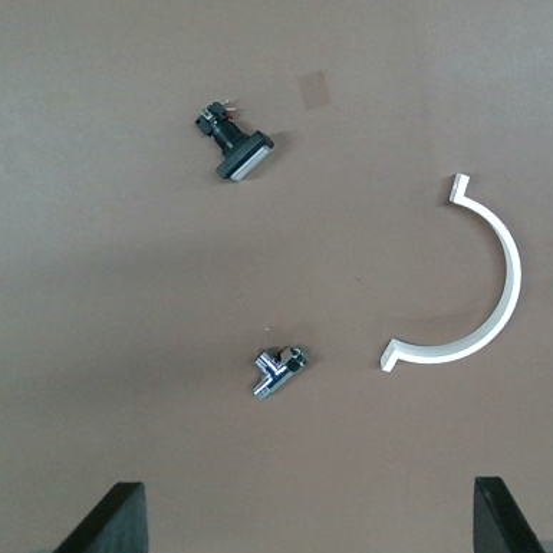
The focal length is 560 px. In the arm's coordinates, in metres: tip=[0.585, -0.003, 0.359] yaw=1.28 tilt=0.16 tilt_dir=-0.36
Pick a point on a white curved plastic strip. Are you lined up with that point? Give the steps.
White curved plastic strip: pixel (398, 351)
Spot straight below the gripper: (340, 255)
Error right in the picture ≈ 0.054 m
Error up in the picture ≈ -0.089 m
Picture right, in the arm's axes = (cos(yaw), sin(yaw)) = (cos(1.28), sin(1.28)) = (0.287, 0.958)
Picture up, in the arm's axes = (-sin(yaw), cos(yaw)) = (-0.958, 0.287)
Move = error right * picture right + error up * picture up = 0.054 * (0.287, 0.958) + (-0.089) * (-0.958, 0.287) = (0.101, 0.026) m
New position = tip + move = (0.585, -0.003) + (0.101, 0.026) = (0.686, 0.023) m
Length of the move = sqrt(0.101^2 + 0.026^2) = 0.104 m
Lined up (within 0.02 m)? 0.104 >= 0.02, so no
